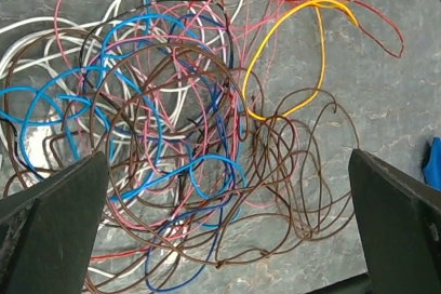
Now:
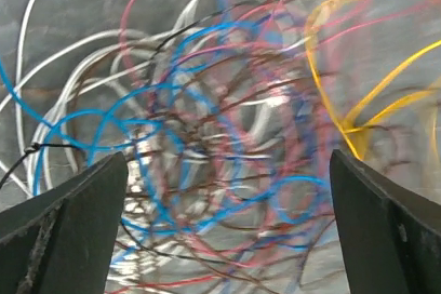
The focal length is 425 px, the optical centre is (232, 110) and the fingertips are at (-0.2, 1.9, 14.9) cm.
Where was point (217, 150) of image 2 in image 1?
[141, 131]
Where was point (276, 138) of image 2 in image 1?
[194, 123]
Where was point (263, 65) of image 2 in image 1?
[183, 56]
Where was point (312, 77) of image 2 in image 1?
[225, 71]
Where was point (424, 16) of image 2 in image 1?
[316, 27]
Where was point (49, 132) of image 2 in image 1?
out of view
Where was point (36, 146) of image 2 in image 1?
out of view
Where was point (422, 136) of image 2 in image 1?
[317, 130]
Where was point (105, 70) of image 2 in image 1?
[37, 52]
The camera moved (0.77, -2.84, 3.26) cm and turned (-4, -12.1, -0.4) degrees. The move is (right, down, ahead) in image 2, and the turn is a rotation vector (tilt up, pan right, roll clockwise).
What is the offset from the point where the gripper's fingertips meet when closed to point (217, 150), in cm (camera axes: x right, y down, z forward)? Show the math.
In image 1: (141, 131)
Lens distortion: small
With the camera's turn undone = (141, 131) rotated by (4, 12.1, 0.4) degrees = (232, 101)
Shift in y = 101 − 150 = -49 px
Pixels from centre = 101 − 110 = -9 px
Depth = (focal length × move down − pixels from centre × move ahead) ÷ shift = (425 × (-2.84) − (-9) × 3.26) ÷ (-49) = (-1207 − (-29.34)) ÷ (-49) = -1177.66 ÷ (-49) = 24.0 cm
Right of the camera = (x − centre x) × depth ÷ focal length = (217 − 232) × 24.0 ÷ 425 = -0.8 cm
Down from the camera = (y − centre y) × depth ÷ focal length = (150 − 110) × 24.0 ÷ 425 = 2.3 cm
Offset = (right, down, depth) − fingertips = (-0.8, 2.3, 24.0) − (-0.2, 1.9, 14.9) = (-0.6, 0.4, 9.1) cm
Would closing now pinch that exact spot? no
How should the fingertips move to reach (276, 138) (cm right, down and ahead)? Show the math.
In image 1: (194, 123)
Lens distortion: small
With the camera's turn undone = (194, 123) rotated by (4, 12.1, 0.4) degrees = (284, 93)
Shift in y = 93 − 138 = -45 px
Pixels from centre = 93 − 110 = -17 px
Depth = (focal length × move down − pixels from centre × move ahead) ÷ shift = (425 × (-2.84) − (-17) × 3.26) ÷ (-45) = (-1207 − (-55.42)) ÷ (-45) = -1151.58 ÷ (-45) = 25.6 cm
Right of the camera = (x − centre x) × depth ÷ focal length = (276 − 232) × 25.6 ÷ 425 = 2.7 cm
Down from the camera = (y − centre y) × depth ÷ focal length = (138 − 110) × 25.6 ÷ 425 = 1.7 cm
Offset = (right, down, depth) − fingertips = (2.7, 1.7, 25.6) − (-0.2, 1.9, 14.9) = (2.9, -0.2, 10.7) cm
Would closing now pinch that exact spot? no
